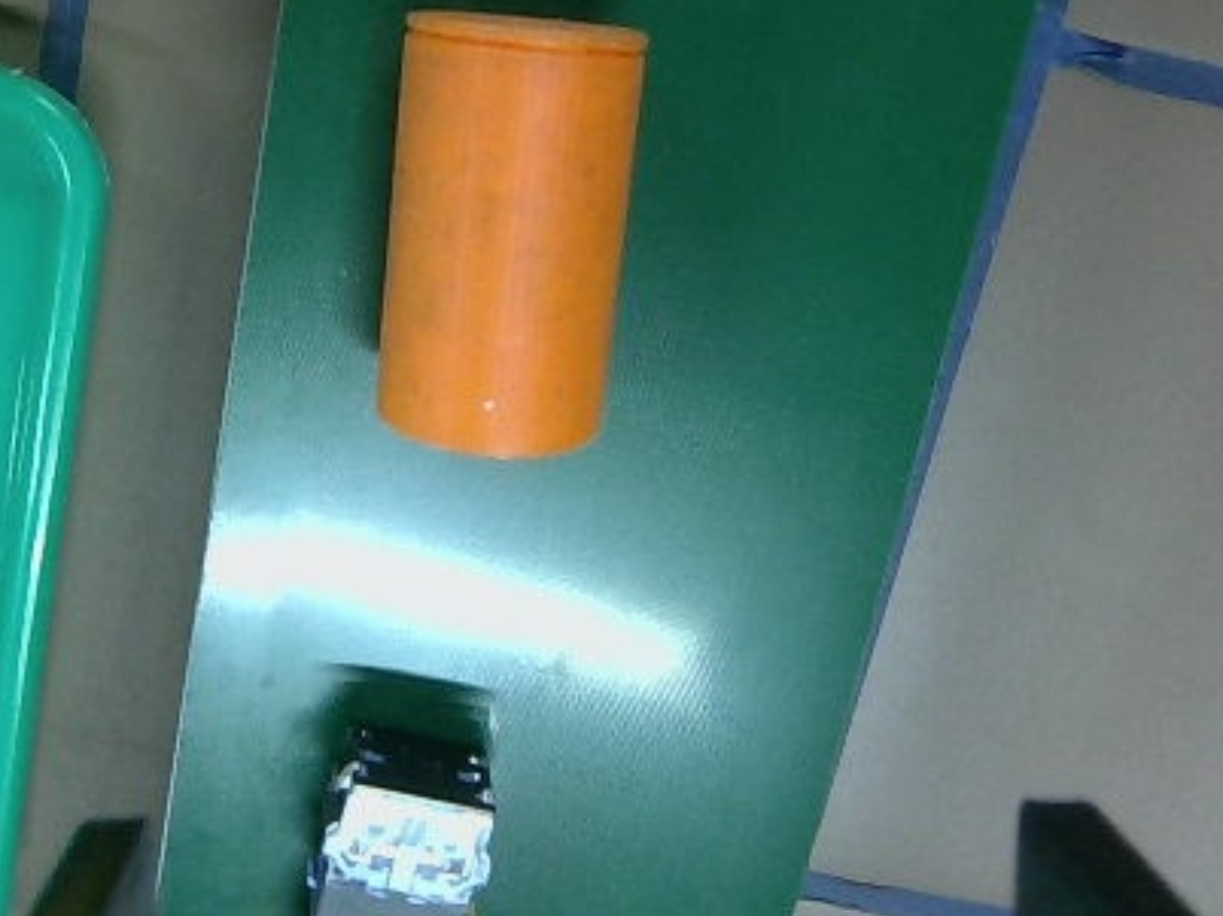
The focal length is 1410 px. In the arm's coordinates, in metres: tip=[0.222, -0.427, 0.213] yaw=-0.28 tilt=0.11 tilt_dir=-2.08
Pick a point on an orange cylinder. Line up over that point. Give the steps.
Orange cylinder: pixel (515, 104)
Spot straight below the gripper: (544, 469)
Gap right in the image ≈ -0.005 m
Gap up in the image ≈ 0.081 m
Image right, in the arm's axes = (cos(yaw), sin(yaw)) = (cos(-0.28), sin(-0.28)) = (0.961, -0.276)
Image up, in the arm's axes = (-sin(yaw), cos(yaw)) = (0.276, 0.961)
Move = gap right × image right + gap up × image up = -0.005 × (0.961, -0.276) + 0.081 × (0.276, 0.961) = (0.018, 0.079) m
Goal = tip + move = (0.222, -0.427) + (0.018, 0.079) = (0.240, -0.348) m
Length of the move = √(0.018² + 0.079²) = 0.081 m
Lined up before moving (within 0.02 m)? 0.081 ≥ 0.02, so no
